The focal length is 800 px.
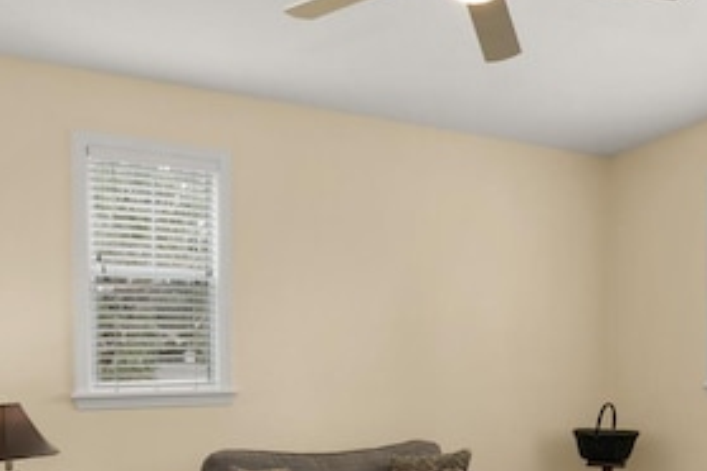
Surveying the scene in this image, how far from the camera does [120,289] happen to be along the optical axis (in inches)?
165

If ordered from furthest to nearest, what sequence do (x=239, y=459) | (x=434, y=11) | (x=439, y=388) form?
(x=439, y=388)
(x=239, y=459)
(x=434, y=11)

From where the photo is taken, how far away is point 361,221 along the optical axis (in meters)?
4.67

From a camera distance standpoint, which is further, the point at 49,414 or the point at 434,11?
the point at 49,414

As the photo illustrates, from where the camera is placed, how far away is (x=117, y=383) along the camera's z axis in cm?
412

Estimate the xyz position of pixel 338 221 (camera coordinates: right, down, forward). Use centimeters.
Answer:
(-6, -6, 462)

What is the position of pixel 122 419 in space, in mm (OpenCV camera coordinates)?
(-1089, 910, 4087)

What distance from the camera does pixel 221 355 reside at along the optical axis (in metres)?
4.28

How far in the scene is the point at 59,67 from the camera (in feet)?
13.9

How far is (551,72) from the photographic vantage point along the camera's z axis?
3873mm

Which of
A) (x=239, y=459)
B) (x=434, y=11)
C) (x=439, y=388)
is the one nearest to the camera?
(x=434, y=11)

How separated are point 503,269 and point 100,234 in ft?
7.44

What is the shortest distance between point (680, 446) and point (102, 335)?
3.21 meters

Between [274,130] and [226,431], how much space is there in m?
1.62

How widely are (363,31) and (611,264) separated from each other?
258 cm

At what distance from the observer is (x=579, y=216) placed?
205 inches

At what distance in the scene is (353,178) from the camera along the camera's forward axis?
4.69 meters

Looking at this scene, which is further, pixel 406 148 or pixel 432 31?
pixel 406 148

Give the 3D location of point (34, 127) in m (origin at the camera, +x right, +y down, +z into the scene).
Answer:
(-1.42, -0.46, 4.16)

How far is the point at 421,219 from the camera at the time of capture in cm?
480

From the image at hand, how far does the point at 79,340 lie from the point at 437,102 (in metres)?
2.15

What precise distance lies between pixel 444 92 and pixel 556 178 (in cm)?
130
